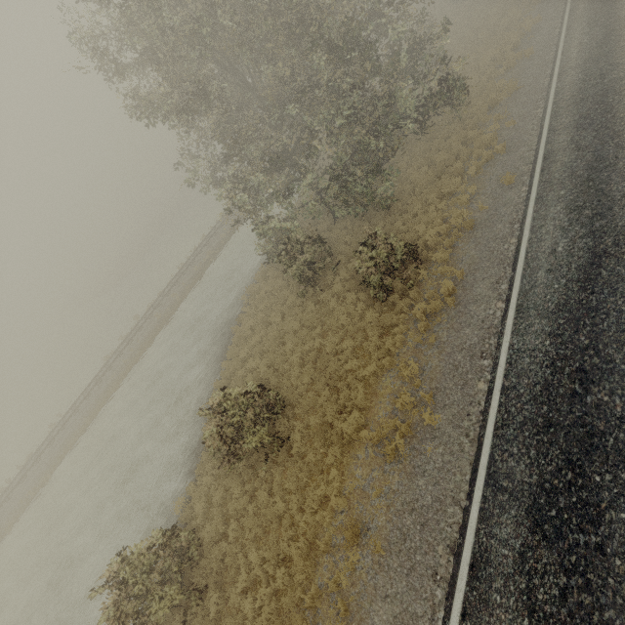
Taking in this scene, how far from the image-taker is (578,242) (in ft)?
32.2

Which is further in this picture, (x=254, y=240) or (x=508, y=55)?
(x=254, y=240)

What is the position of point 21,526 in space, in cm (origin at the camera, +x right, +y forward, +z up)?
(-2064, 2220, -1523)

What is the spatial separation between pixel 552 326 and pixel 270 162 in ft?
44.3

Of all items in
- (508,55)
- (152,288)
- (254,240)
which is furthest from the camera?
(152,288)

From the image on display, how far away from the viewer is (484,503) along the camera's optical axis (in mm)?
7402

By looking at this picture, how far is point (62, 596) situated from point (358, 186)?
80.8 feet

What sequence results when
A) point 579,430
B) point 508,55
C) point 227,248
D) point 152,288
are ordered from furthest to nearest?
point 152,288, point 227,248, point 508,55, point 579,430

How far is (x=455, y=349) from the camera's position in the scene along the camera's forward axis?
34.1 ft

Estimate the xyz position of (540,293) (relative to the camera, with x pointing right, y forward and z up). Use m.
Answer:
(7.01, 9.61, 0.59)

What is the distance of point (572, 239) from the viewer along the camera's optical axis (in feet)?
32.8

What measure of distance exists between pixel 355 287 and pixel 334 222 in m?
7.58

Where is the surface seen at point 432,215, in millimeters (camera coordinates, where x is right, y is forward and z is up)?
(5676, 14828, 4611)

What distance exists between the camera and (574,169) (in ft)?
38.2

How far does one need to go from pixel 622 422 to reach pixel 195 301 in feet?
91.9

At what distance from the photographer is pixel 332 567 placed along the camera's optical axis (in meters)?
8.65

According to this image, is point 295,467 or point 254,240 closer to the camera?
point 295,467

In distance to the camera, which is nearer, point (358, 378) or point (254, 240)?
point (358, 378)

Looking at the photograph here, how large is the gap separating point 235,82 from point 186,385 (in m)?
17.4

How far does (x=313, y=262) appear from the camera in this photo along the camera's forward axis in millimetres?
16141

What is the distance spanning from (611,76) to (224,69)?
56.5ft
